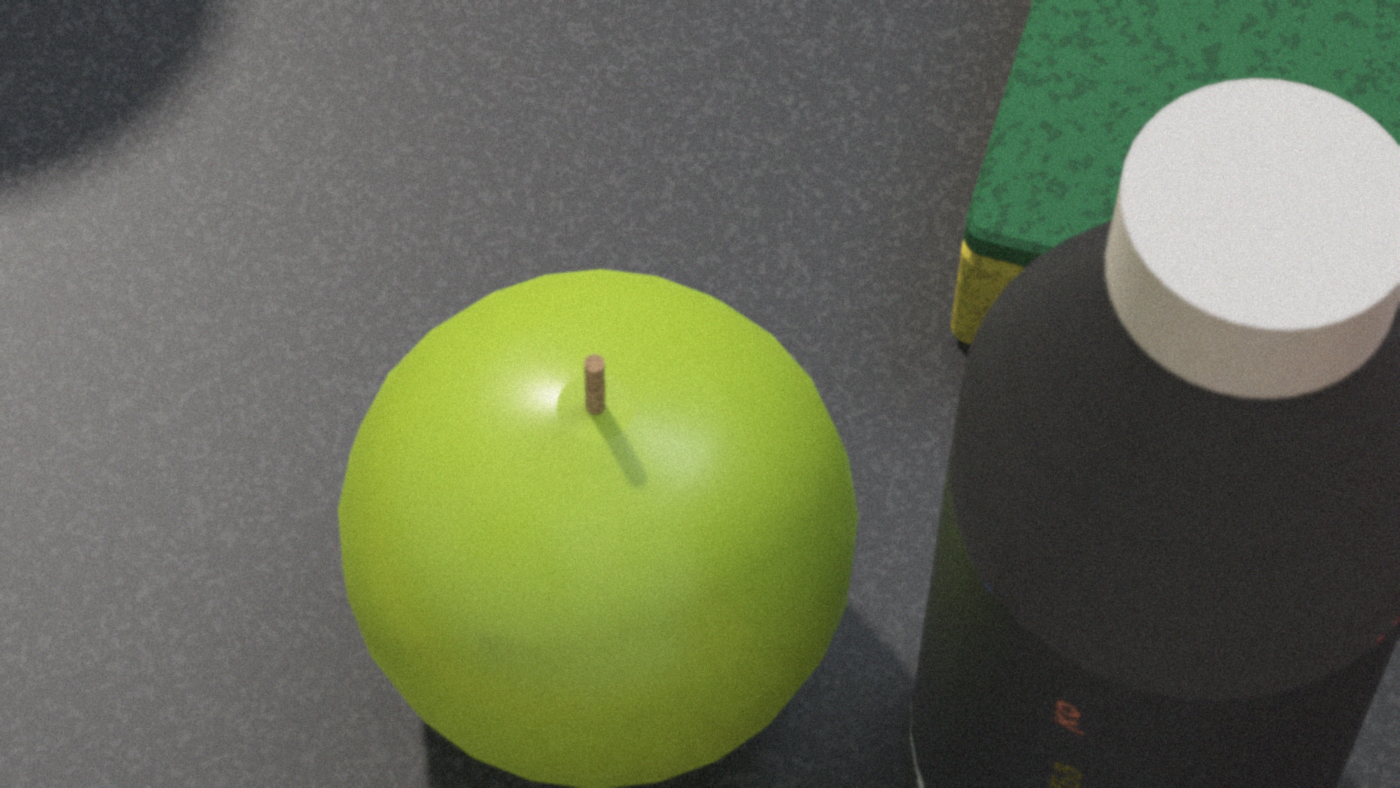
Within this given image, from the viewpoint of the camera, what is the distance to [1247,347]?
13.13 inches

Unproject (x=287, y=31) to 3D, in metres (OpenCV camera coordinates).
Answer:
(-0.063, -0.055, 0.520)

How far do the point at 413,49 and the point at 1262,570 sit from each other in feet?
0.674

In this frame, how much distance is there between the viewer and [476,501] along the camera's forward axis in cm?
41.2

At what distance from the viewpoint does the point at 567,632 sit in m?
0.410

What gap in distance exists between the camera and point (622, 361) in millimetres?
419

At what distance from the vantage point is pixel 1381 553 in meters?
0.360

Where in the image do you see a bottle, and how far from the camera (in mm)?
[1180, 472], 350 mm

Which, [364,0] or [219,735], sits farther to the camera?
[364,0]

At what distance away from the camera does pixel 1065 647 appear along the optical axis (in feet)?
1.221

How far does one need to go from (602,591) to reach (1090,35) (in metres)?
0.126

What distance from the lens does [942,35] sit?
1.710 feet

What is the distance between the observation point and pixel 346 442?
483mm

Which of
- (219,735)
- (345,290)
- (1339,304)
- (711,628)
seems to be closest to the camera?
(1339,304)

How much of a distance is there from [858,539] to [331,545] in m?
0.074

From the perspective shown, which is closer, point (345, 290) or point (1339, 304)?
point (1339, 304)

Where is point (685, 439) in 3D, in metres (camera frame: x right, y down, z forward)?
(-0.002, 0.006, 0.414)

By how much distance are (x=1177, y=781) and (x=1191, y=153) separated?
85 millimetres
